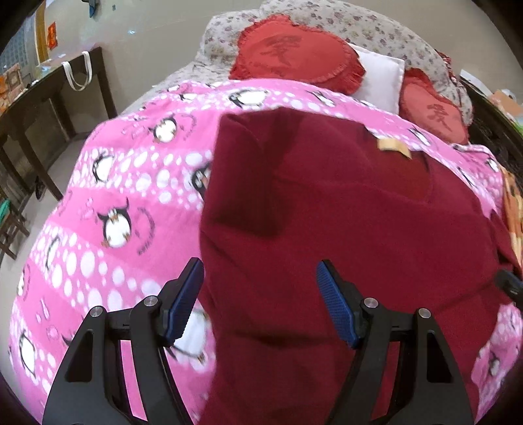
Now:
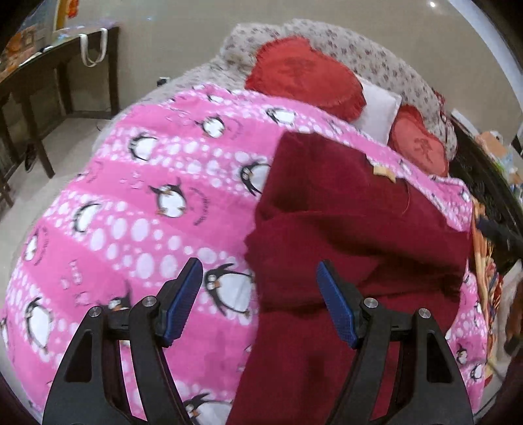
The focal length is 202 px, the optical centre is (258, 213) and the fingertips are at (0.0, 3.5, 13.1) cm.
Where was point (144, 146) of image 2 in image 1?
[104, 167]
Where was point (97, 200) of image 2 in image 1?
[60, 234]
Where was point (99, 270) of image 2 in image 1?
[60, 306]
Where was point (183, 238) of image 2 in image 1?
[127, 270]
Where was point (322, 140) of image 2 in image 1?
[294, 114]
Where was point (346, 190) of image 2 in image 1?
[339, 178]
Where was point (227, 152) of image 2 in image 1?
[178, 156]
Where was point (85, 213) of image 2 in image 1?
[52, 248]
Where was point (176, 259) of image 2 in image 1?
[120, 293]
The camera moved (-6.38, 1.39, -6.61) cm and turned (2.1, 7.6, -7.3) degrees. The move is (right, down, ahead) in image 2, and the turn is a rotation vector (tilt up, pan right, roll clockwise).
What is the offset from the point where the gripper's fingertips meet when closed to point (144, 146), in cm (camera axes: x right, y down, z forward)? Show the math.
In image 1: (104, 167)
Lens distortion: too large to triangulate
Depth by eye ≈ 25.6 cm
Right of the camera ≈ -17.2 cm
Down from the camera ≈ -10.2 cm
From the fingertips = (right, down, depth) − fingertips = (-17.2, -10.2, 25.6) − (0.0, 3.5, 13.1) = (-17.2, -13.7, 12.5) cm
Between the fingers? no
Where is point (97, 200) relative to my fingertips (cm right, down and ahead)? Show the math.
In image 1: (60, 234)
Lens distortion: too large to triangulate
Depth by eye ≈ 18.2 cm
Right of the camera ≈ -19.1 cm
Down from the camera ≈ -1.5 cm
From the fingertips = (right, down, depth) − fingertips = (-19.1, -1.5, 18.2) − (0.0, 3.5, 13.1) = (-19.1, -5.0, 5.1) cm
Between the fingers? no
